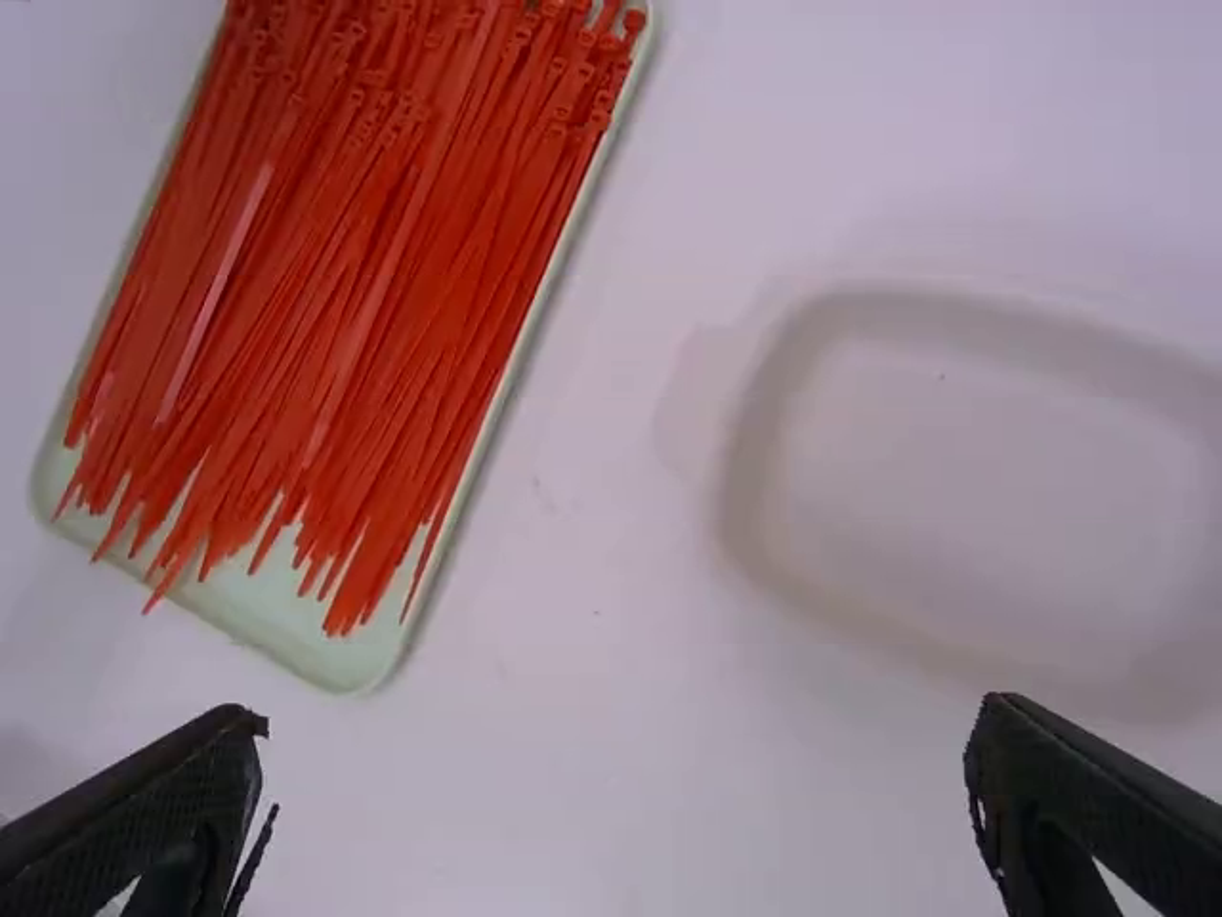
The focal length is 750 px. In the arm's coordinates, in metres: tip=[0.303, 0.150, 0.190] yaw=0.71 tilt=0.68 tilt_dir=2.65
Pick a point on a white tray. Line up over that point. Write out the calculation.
White tray: at (955, 480)
Going straight down, the gripper lands at: (776, 641)
Error right in the picture ≈ 0.073 m
Error up in the picture ≈ 0.062 m
Picture right, in the arm's axes = (cos(yaw), sin(yaw)) = (cos(0.71), sin(0.71)) = (0.758, 0.652)
Picture up, in the arm's axes = (-sin(yaw), cos(yaw)) = (-0.652, 0.758)
Move = error right × picture right + error up × picture up = 0.073 × (0.758, 0.652) + 0.062 × (-0.652, 0.758) = (0.015, 0.095) m
New position = tip + move = (0.303, 0.150) + (0.015, 0.095) = (0.318, 0.245) m
Distance to move = √(0.015² + 0.095²) = 0.096 m
Lined up already (within 0.02 m)? 0.096 ≥ 0.02, so no
